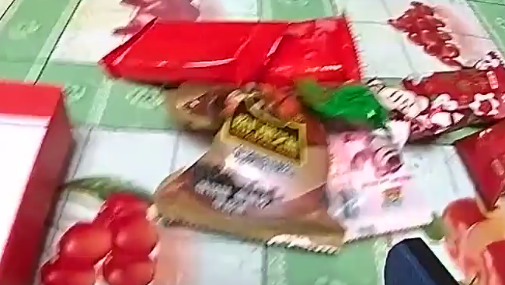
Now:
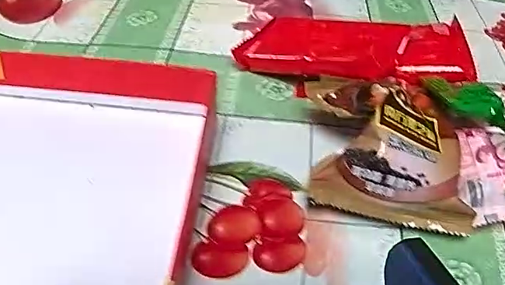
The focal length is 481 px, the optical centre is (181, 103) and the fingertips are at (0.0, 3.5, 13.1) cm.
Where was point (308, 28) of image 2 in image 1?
[182, 32]
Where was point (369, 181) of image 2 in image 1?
[217, 196]
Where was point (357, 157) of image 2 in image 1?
[205, 172]
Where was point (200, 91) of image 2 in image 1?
[50, 106]
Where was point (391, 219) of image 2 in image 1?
[250, 235]
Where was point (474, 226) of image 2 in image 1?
[345, 241]
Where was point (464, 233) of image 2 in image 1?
[335, 248]
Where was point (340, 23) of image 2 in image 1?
[217, 25]
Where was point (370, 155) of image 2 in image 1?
[216, 170]
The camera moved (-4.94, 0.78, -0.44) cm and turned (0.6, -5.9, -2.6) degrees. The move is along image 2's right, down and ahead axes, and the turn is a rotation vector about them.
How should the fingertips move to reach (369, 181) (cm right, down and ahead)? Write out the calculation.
In image 1: (217, 196)
Lens distortion: too large to triangulate
Depth ≈ 19.8 cm
Right of the camera ≈ 8.3 cm
Down from the camera ≈ 3.4 cm
Offset = (right, down, depth) - fingertips = (8.3, 3.4, 19.8) - (0.0, 3.5, 13.1) = (8.3, -0.1, 6.7) cm
Would closing now pinch that exact spot? no
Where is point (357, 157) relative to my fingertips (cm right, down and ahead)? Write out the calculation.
In image 1: (205, 172)
Lens distortion: too large to triangulate
Depth ≈ 20.1 cm
Right of the camera ≈ 7.8 cm
Down from the camera ≈ 2.4 cm
Offset = (right, down, depth) - fingertips = (7.8, 2.4, 20.1) - (0.0, 3.5, 13.1) = (7.8, -1.1, 7.0) cm
Would closing now pinch that exact spot? no
